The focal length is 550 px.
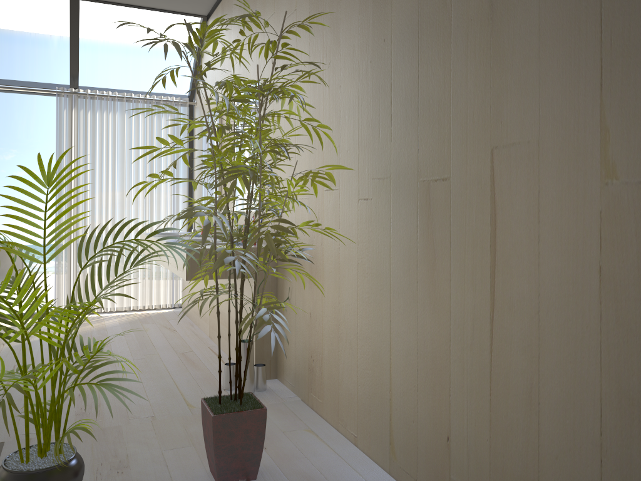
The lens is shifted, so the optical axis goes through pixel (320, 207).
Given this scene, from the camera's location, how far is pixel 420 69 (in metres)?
1.92

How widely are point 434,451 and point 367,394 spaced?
18.2 inches

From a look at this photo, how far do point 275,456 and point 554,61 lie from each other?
1.78 m

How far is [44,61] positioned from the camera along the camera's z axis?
14.3 m

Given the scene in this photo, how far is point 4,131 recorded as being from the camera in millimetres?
13938

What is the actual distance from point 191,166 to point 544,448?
4.74 metres

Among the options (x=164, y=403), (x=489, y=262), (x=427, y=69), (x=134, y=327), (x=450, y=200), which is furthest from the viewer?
(x=134, y=327)

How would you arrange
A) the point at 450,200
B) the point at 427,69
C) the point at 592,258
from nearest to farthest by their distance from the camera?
the point at 592,258 < the point at 450,200 < the point at 427,69

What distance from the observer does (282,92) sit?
2.15m

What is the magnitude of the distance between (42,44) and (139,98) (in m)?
11.0

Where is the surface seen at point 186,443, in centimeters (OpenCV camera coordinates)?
(-57, 100, 235)

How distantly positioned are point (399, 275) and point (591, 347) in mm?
828

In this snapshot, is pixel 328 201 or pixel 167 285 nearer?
pixel 328 201

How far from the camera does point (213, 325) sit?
4.16m

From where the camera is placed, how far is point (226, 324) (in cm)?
381

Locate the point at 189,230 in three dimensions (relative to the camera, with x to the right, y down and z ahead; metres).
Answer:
(-1.33, 0.23, 5.61)

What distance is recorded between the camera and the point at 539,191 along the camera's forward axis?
142cm

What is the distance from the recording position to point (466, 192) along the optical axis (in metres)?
1.69

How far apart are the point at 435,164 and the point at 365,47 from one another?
711mm

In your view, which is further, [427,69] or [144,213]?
[144,213]

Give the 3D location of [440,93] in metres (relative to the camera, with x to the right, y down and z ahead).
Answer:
(0.39, -0.37, 1.81)

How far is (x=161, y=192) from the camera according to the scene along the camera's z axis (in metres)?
5.38

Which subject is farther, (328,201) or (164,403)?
(164,403)
